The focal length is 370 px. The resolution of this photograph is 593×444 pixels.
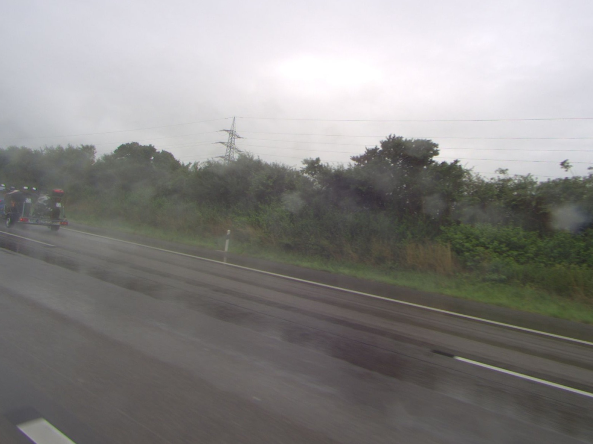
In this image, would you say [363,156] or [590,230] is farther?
[363,156]

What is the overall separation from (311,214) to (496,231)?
9.95 meters

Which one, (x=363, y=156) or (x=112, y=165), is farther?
(x=112, y=165)

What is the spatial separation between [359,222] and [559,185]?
31.6 ft

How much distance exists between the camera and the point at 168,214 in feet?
89.5

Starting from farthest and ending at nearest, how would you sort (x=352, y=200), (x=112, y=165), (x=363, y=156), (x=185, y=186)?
(x=112, y=165), (x=185, y=186), (x=352, y=200), (x=363, y=156)

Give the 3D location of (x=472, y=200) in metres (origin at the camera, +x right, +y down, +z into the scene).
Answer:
(8.77, -1.02, 18.01)

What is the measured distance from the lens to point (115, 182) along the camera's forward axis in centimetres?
3593

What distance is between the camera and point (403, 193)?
20693 millimetres

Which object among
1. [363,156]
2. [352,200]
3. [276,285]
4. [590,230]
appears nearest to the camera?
[276,285]

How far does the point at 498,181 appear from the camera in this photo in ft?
60.7

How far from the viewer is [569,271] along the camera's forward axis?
13828 mm

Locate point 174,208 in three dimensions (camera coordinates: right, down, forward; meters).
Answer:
(-9.05, -0.93, 28.43)

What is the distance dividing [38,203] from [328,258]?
1229 cm

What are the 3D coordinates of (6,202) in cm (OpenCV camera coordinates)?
(-1237, -80, 1684)

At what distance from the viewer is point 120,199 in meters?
32.3

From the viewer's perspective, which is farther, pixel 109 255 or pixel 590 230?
pixel 590 230

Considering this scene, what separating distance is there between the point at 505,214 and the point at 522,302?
6763 mm

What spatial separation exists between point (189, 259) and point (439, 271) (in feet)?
34.0

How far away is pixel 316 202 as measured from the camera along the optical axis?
23.8 metres

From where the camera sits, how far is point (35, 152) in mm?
46378

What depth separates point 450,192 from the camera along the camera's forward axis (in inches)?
753

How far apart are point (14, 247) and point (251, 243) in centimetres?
1066
